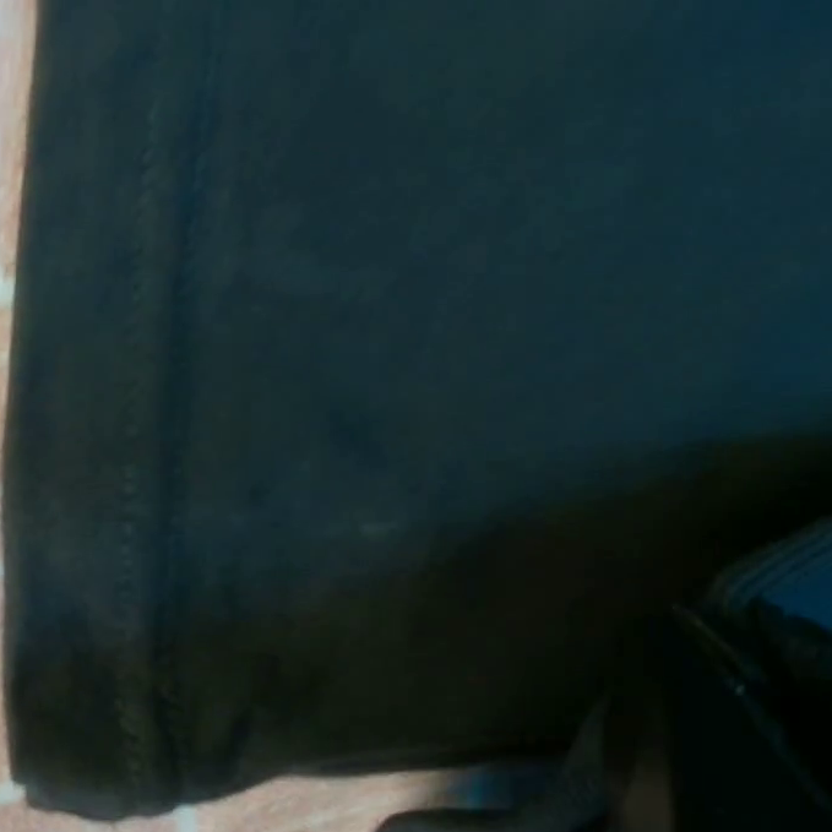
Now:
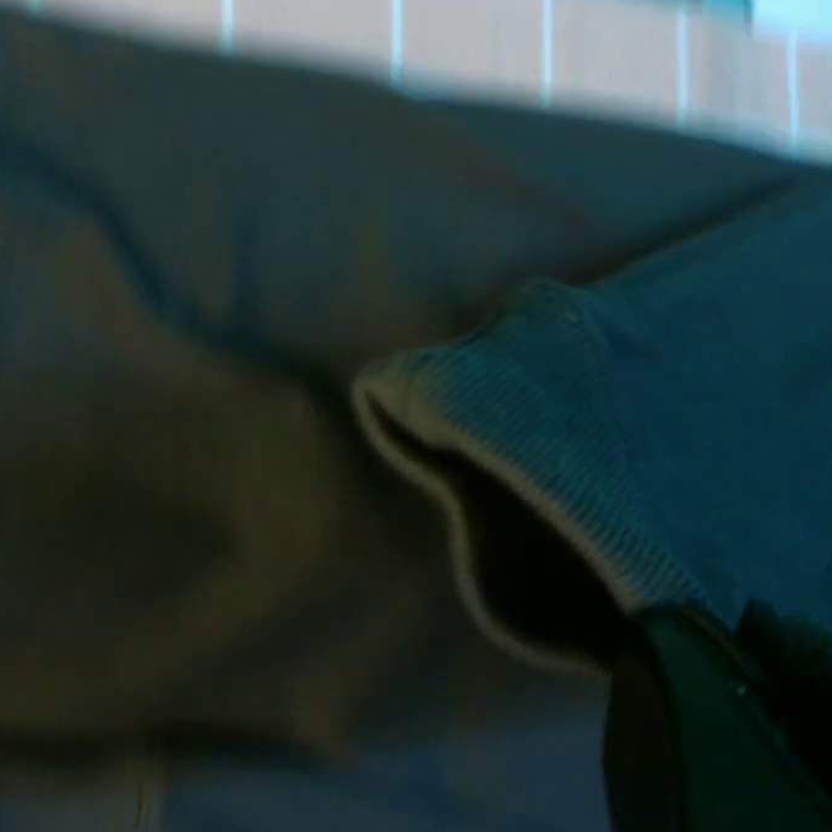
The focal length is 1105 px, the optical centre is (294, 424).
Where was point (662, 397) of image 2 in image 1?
out of view
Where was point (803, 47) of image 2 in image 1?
out of view
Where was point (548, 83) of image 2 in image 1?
out of view
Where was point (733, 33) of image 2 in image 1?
out of view
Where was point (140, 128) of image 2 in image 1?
out of view
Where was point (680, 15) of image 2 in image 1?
out of view
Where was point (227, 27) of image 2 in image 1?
out of view
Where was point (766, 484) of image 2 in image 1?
out of view
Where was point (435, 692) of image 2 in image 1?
out of view
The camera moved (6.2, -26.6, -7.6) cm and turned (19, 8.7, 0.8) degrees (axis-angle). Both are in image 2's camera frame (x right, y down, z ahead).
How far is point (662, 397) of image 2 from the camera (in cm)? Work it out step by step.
Same point in image 1: out of view, so can't triangulate
Estimated depth ≈ 31.2 cm
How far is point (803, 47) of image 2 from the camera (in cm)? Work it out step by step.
Same point in image 1: out of view, so can't triangulate
Estimated depth ≈ 33.6 cm
